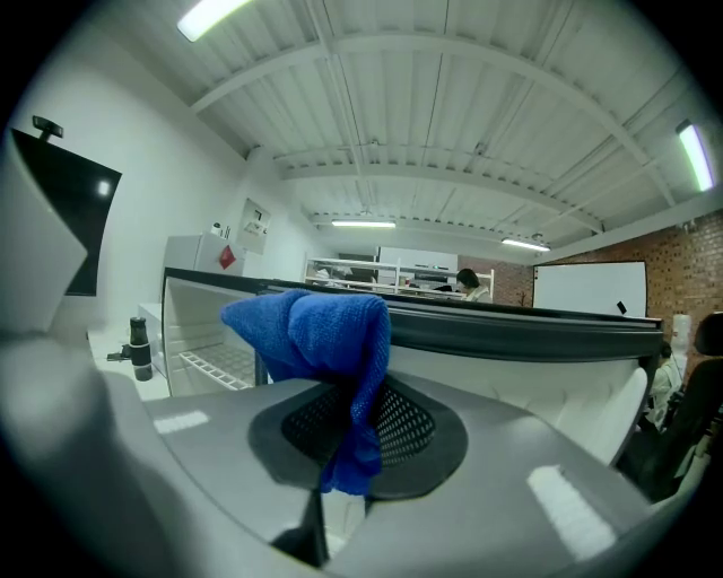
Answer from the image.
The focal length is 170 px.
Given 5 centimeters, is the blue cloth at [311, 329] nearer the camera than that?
no

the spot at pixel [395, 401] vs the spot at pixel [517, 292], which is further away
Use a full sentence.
Comparing the spot at pixel [395, 401] with the spot at pixel [517, 292], the object at greater depth is the spot at pixel [517, 292].

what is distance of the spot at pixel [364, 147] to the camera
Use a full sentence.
Looking through the camera, the spot at pixel [364, 147] is about 170 centimeters away.

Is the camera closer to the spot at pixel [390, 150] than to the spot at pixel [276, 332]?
no

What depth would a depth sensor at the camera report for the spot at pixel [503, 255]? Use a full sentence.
Along the camera's viewing axis, the spot at pixel [503, 255] is 303 centimeters out.

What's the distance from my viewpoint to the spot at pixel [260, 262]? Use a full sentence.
From the lens, the spot at pixel [260, 262] is about 210 centimeters away.

